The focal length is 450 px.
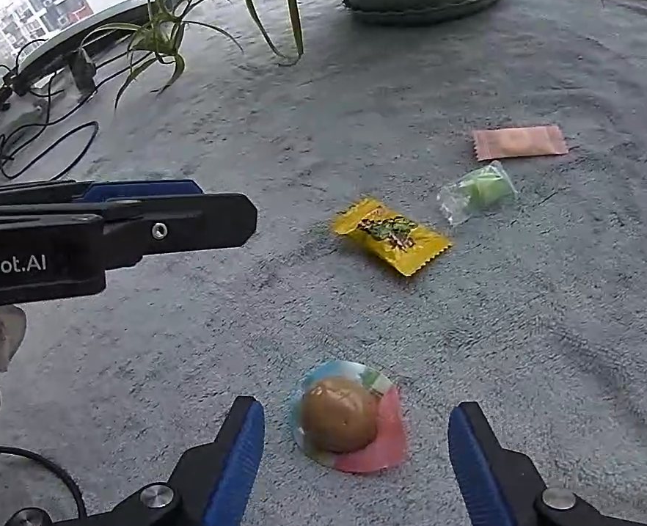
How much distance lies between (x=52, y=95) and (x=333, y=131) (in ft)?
1.822

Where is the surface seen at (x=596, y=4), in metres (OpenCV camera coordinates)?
(0.229, -0.231, 0.292)

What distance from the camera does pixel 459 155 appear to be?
22.6cm

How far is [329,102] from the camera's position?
29.5 centimetres

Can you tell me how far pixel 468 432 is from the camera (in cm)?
9.5

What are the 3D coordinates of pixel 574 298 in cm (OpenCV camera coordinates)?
(9.8, 1.3, 15.9)

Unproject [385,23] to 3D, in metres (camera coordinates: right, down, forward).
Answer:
(0.049, -0.204, 0.343)

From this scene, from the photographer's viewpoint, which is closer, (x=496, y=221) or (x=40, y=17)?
(x=496, y=221)

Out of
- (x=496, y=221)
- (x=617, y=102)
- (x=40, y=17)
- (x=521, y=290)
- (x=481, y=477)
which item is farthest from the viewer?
(x=40, y=17)

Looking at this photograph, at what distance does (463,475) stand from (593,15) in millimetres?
368

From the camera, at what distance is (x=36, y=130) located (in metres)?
0.530

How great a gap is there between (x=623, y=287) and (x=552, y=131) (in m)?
0.100

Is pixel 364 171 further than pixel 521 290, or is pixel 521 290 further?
pixel 364 171

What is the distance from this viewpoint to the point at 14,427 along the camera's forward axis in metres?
0.218

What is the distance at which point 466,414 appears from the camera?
0.330ft

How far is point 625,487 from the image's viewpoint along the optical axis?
0.111m

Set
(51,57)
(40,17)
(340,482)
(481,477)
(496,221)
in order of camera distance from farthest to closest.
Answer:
1. (40,17)
2. (51,57)
3. (496,221)
4. (340,482)
5. (481,477)

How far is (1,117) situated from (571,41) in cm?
69.1

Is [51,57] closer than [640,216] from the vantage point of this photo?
No

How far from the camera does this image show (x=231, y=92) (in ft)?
1.165

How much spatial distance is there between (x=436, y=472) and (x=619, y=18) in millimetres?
363

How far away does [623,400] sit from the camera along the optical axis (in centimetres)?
12.9

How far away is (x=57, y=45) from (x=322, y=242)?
49.2cm
